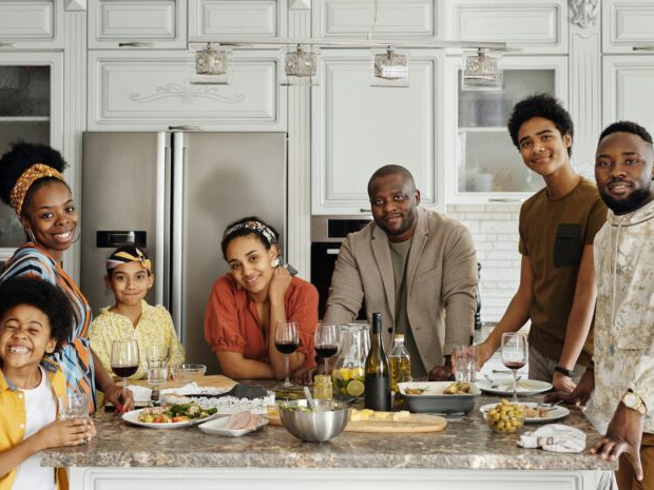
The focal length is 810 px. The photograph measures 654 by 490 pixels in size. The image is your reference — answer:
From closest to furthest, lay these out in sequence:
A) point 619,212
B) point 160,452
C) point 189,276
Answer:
point 160,452 → point 619,212 → point 189,276

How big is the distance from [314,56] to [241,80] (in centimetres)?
140

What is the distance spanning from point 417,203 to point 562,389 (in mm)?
984

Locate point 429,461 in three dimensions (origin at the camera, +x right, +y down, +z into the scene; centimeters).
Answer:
(22, 47, 175)

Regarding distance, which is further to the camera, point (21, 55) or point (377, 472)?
point (21, 55)

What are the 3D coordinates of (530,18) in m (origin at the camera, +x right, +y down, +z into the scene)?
(1.07, -1.20, 4.27)

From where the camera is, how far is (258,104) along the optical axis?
163 inches

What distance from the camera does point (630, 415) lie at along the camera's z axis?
6.21 feet

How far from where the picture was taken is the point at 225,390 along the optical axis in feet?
7.71

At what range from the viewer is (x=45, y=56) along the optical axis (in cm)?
418

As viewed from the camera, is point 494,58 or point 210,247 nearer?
point 494,58

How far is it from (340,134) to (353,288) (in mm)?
1306

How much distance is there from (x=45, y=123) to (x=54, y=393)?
2.50m

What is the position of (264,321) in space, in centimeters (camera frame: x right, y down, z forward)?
(-23, 28, 297)

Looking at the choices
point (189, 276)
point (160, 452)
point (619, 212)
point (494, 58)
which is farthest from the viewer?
point (189, 276)

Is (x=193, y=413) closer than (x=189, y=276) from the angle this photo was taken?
Yes

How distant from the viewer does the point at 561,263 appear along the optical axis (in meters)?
2.80

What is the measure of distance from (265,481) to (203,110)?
2646mm

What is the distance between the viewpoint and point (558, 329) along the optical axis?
2855mm

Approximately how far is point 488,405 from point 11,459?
119 centimetres

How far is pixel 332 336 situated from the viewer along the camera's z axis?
7.60ft

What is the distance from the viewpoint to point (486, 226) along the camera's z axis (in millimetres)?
4741

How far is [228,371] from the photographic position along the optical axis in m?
2.78
